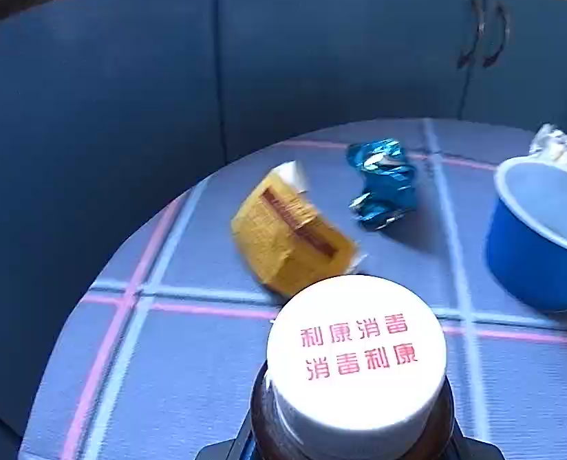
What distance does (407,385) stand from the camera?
58 millimetres

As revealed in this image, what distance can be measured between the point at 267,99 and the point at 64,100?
0.196 metres

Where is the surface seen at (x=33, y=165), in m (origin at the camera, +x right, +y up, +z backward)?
(-0.211, 0.063, -0.311)

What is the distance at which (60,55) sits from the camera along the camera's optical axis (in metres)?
0.278

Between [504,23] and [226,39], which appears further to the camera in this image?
[504,23]

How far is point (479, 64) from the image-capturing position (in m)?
0.545

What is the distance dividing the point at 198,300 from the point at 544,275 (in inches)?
6.85

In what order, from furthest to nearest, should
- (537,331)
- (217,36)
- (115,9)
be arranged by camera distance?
(217,36)
(115,9)
(537,331)

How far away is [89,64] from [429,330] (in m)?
0.332

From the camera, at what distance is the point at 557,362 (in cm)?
17.0

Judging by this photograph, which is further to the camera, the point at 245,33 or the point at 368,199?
the point at 245,33

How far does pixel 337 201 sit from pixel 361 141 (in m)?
0.082

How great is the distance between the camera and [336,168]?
0.968 feet

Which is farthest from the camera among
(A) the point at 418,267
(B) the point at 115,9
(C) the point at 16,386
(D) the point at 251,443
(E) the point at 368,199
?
(C) the point at 16,386

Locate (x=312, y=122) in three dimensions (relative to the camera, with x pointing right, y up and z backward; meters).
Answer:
(0.029, 0.120, -0.459)

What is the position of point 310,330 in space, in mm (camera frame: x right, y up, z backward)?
(4, -16, -67)

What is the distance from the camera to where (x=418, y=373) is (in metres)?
0.059

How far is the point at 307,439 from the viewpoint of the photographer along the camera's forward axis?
63 mm

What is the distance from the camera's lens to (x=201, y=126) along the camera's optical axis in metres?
0.392

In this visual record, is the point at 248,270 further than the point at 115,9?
No

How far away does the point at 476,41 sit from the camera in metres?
0.513

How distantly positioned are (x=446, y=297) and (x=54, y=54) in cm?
32.4

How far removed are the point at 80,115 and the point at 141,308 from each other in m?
0.201
